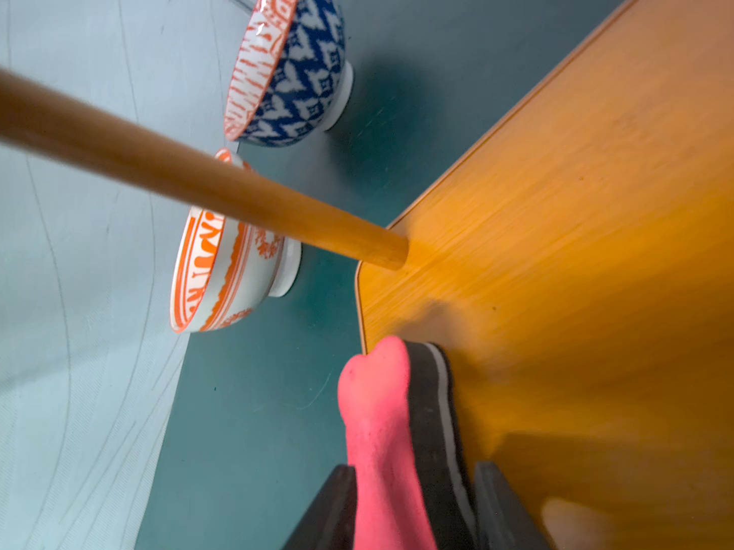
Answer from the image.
(1) How much higher or lower than the tool line is the patterned bowl at column 290, row 86, as seen by the wrist camera, in mm? Leave out the unit. Positive means down.
Solution: -101
(2) Which way must you shift to be aligned with the patterned bowl at column 290, row 86: left or right?
Solution: left
(3) What distance separates the patterned bowl at column 290, row 86 from the camera, in mm? Leave out the unit.
Solution: 191
